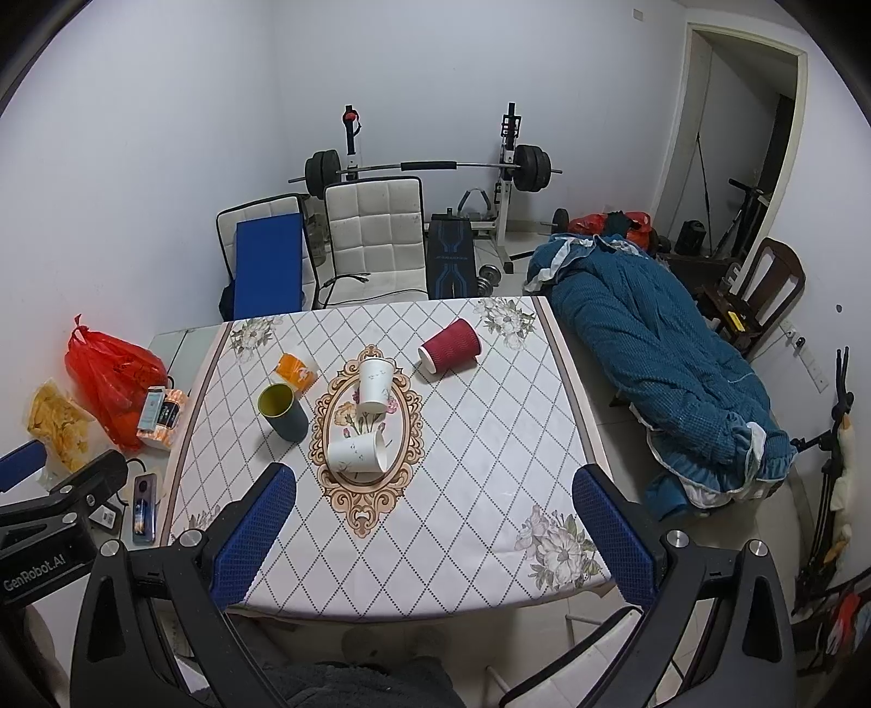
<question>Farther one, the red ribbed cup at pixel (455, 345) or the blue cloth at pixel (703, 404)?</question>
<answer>The blue cloth</answer>
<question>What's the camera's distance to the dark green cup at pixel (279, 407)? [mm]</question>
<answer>570 mm</answer>
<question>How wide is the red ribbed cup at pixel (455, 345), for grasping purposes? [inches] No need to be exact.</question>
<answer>3 in</answer>
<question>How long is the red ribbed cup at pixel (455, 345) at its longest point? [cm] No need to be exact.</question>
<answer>12 cm</answer>
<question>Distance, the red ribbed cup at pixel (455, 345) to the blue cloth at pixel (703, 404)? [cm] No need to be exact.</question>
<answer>99 cm</answer>
